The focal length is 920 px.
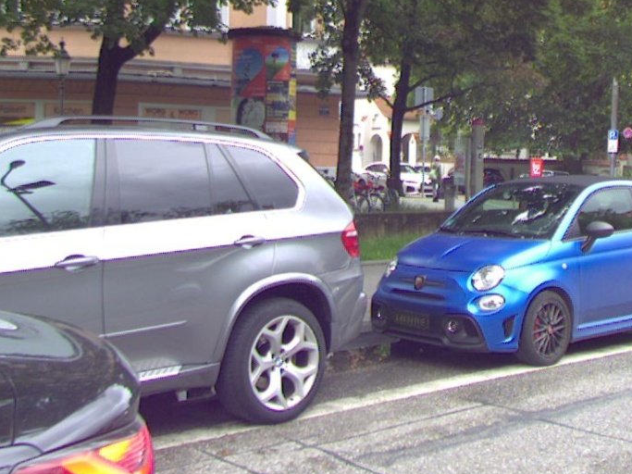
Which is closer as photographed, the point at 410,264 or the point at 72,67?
the point at 410,264

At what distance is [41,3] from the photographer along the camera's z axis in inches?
817

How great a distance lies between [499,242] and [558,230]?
1.65ft

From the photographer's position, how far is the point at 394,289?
25.3 ft

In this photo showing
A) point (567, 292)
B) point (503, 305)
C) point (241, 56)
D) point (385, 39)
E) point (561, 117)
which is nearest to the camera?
point (503, 305)

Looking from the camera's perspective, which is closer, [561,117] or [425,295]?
[425,295]

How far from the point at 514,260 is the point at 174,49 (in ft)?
78.7

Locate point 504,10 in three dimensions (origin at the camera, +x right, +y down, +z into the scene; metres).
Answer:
(3.23, -3.72, 15.37)

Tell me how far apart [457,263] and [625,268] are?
1609mm

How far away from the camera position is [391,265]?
798 cm

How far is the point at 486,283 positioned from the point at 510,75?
19.0m

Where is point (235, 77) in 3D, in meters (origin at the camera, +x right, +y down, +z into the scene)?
(-1.68, -3.21, 19.06)

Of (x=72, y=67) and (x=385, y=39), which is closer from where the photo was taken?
(x=385, y=39)

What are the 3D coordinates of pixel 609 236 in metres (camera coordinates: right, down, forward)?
(2.51, -0.01, 7.79)

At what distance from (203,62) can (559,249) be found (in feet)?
78.4

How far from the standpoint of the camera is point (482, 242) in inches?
297

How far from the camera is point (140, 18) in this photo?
17.3 metres

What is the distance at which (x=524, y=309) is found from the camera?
23.3 feet

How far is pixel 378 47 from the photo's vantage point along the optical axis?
16703 millimetres

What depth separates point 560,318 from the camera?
7326 mm

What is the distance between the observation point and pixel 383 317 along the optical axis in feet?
25.6

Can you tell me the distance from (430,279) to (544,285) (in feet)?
2.95

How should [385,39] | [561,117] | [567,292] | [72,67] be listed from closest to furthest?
[567,292]
[385,39]
[72,67]
[561,117]
